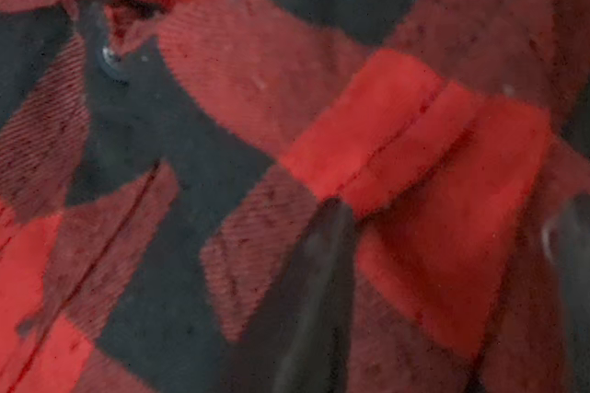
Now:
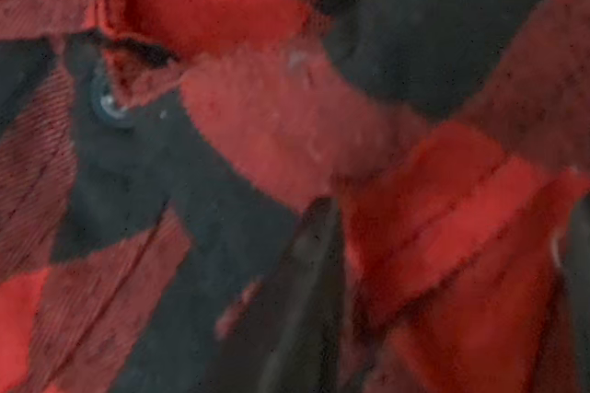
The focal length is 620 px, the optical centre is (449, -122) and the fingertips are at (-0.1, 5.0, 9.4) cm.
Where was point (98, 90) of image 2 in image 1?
[100, 44]
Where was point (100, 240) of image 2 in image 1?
[107, 185]
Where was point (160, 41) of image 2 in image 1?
[156, 0]
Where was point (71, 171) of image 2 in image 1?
[86, 127]
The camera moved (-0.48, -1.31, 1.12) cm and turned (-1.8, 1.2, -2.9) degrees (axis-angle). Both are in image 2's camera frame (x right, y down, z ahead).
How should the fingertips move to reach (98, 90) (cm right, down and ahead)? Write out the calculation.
Same point in image 1: (100, 44)
Lens distortion: small
Without the rotation = (100, 44) rotated by (1.8, -1.2, 2.9) degrees = (78, 7)
Parallax in y = 7 - 90 = -83 px
Pixels from centre = 7 - (-122) = 129 px
Depth = (focal length * move down - pixels from centre * move ahead) / parallax = (620 * (-1.31) - 129 * 1.12) / (-83) = (-812.2 - 144.48) / (-83) = -956.68 / (-83) = 11.5 cm
Right of the camera: about -6.5 cm
Down from the camera: about 3.7 cm
Offset = (right, down, depth) - fingertips = (-6.5, 3.7, 11.5) - (-0.1, 5.0, 9.4) = (-6.4, -1.3, 2.1) cm
Would the fingertips close on that exact spot? no
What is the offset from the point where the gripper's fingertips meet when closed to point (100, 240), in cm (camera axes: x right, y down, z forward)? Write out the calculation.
Same point in image 1: (107, 185)
Lens distortion: small
Without the rotation = (107, 185) rotated by (1.8, -1.2, 2.9) degrees = (80, 147)
Parallax in y = 147 - 240 = -93 px
Pixels from centre = 147 - (-122) = 269 px
Depth = (focal length * move down - pixels from centre * move ahead) / parallax = (620 * (-1.31) - 269 * 1.12) / (-93) = (-812.2 - 301.28) / (-93) = -1113.48 / (-93) = 12.0 cm
Right of the camera: about -6.8 cm
Down from the camera: about 6.6 cm
Offset = (right, down, depth) - fingertips = (-6.8, 6.6, 12.0) - (-0.1, 5.0, 9.4) = (-6.7, 1.6, 2.6) cm
Would the fingertips close on that exact spot? no
